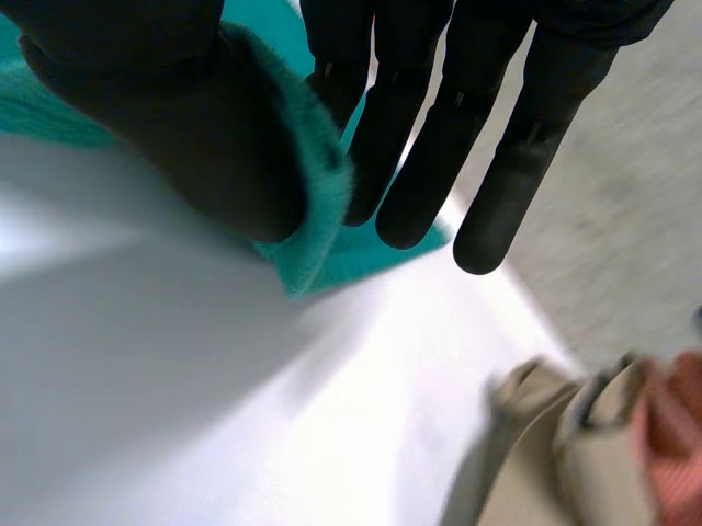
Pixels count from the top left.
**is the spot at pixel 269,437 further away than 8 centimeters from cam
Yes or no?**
yes

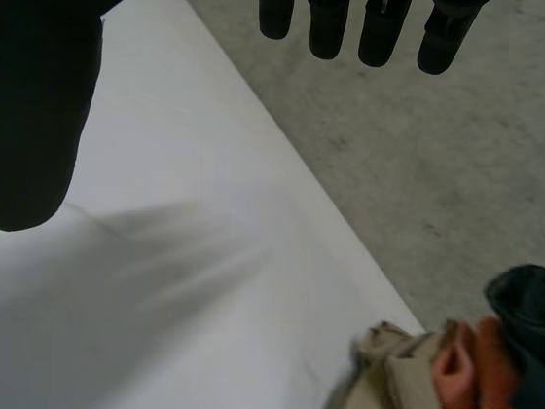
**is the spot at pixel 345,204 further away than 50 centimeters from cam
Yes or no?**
yes

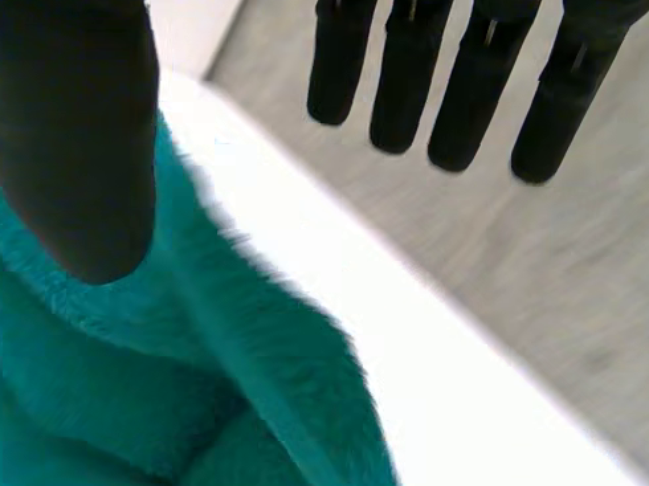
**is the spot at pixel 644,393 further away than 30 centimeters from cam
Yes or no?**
yes

